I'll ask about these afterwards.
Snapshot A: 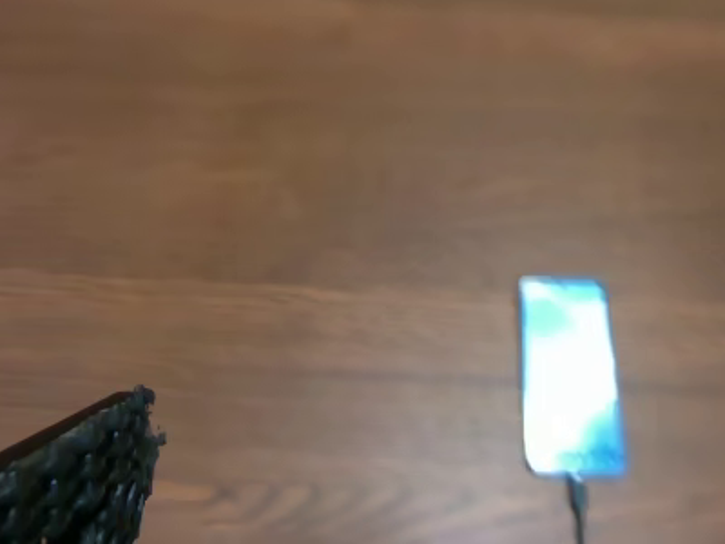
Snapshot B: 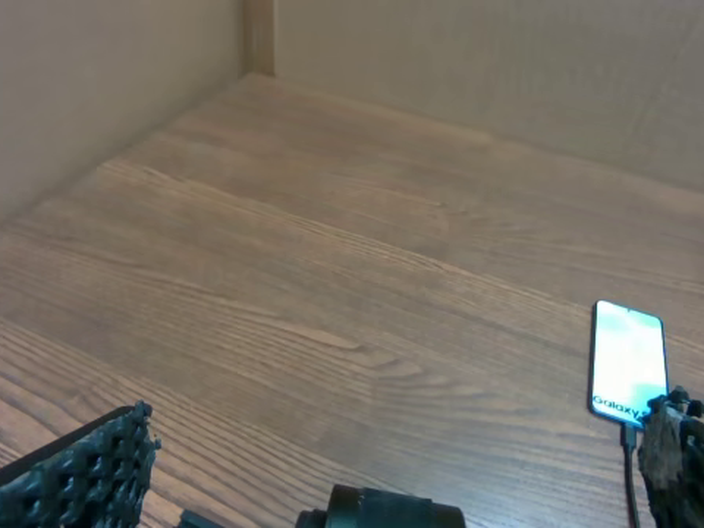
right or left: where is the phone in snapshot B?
right
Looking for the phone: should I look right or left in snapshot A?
right
